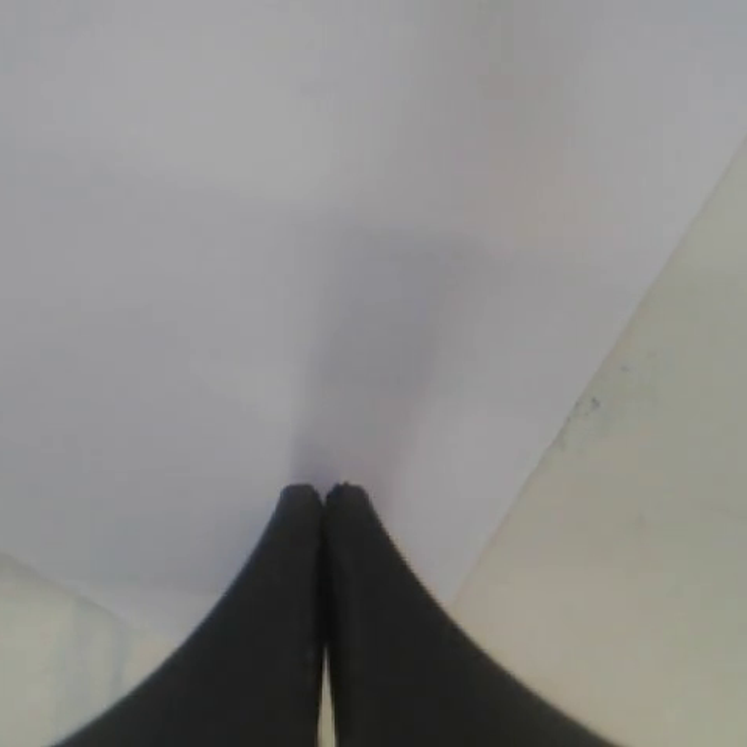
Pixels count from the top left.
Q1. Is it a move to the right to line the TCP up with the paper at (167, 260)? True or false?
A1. false

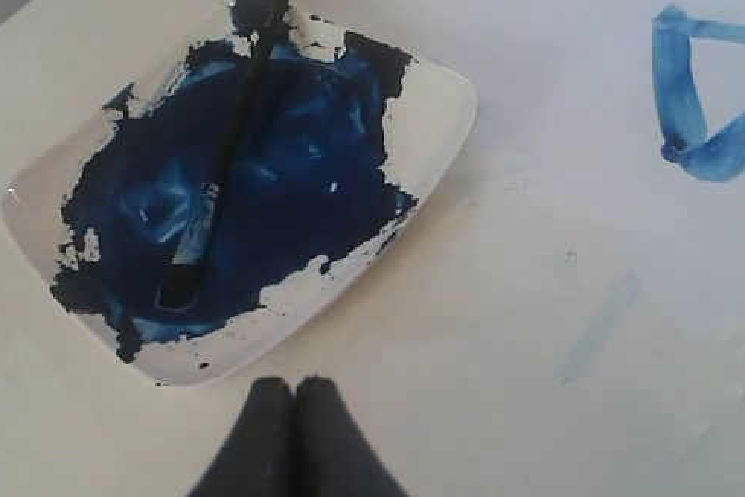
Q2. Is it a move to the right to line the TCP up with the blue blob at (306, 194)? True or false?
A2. true

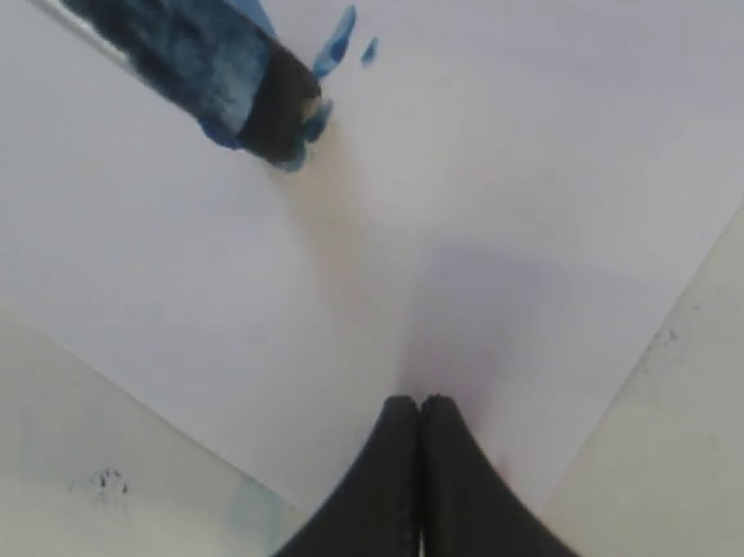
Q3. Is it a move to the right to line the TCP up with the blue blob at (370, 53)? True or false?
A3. false

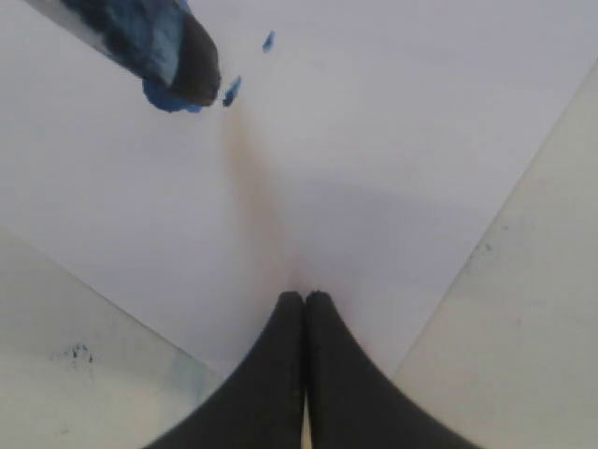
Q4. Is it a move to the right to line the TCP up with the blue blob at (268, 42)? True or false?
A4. false

